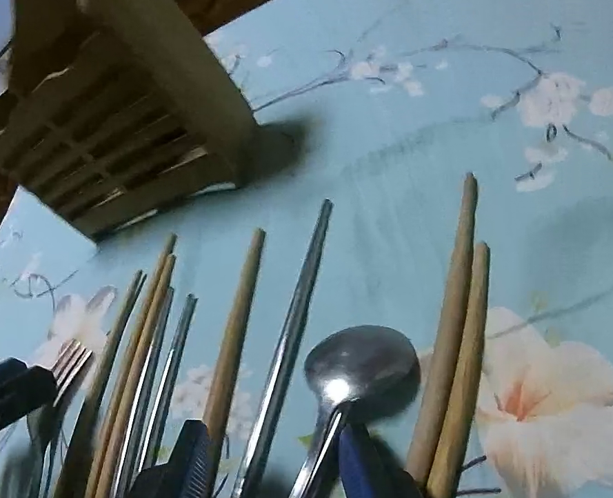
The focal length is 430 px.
Q: Which sits in front relative to the camera, the spoon at column 363, row 365 or the metal chopstick at column 282, row 347?
A: Comparing the spoon at column 363, row 365 and the metal chopstick at column 282, row 347, the smaller distance from the camera belongs to the spoon.
Q: Give the 3D distance separating the metal chopstick at column 282, row 347 and the spoon at column 363, row 365.
A: The segment joining the metal chopstick at column 282, row 347 and the spoon at column 363, row 365 has a length of 3.8 centimetres.
Q: Which has the larger distance to the camera, the spot at pixel column 167, row 46 or the spot at pixel column 589, row 370?
A: In this photo, of the spot at pixel column 167, row 46 and the spot at pixel column 589, row 370, the more distant one is the spot at pixel column 167, row 46.
Q: i need the depth for the spot at pixel column 436, row 103
A: The z-distance from the camera to the spot at pixel column 436, row 103 is 20.4 centimetres.
Q: Depth comparison between the spot at pixel column 326, row 304 and the spot at pixel column 289, row 207: which is farther?
A: As for the spot at pixel column 326, row 304 and the spot at pixel column 289, row 207, the farther away is the spot at pixel column 289, row 207.
Q: What's the distance from my viewpoint to the spot at pixel column 168, row 419?
A: The estimated depth of the spot at pixel column 168, row 419 from the camera is 15.9 centimetres.
Q: dist the spot at pixel column 326, row 304 to the spot at pixel column 168, row 419?
A: The straight-line distance between the spot at pixel column 326, row 304 and the spot at pixel column 168, row 419 is 8.1 centimetres.
